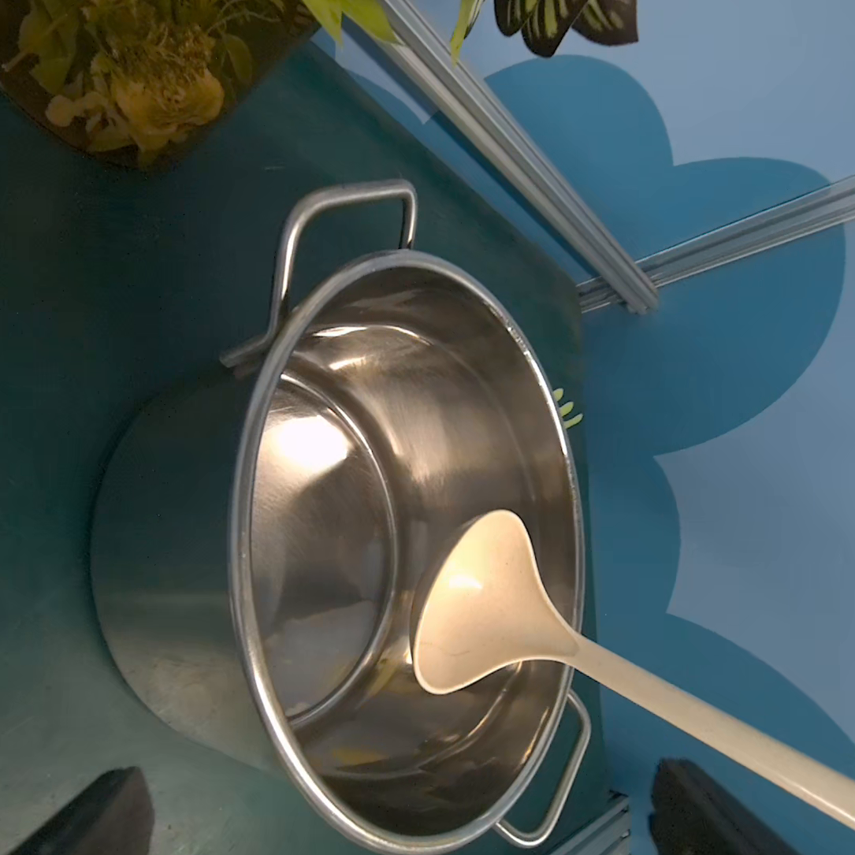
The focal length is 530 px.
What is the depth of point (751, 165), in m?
0.63
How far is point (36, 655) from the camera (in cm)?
26.3
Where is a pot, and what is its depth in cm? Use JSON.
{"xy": [298, 479], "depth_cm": 38.9}
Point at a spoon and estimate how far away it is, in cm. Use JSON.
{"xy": [492, 623], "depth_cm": 27.2}
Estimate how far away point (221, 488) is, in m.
0.18
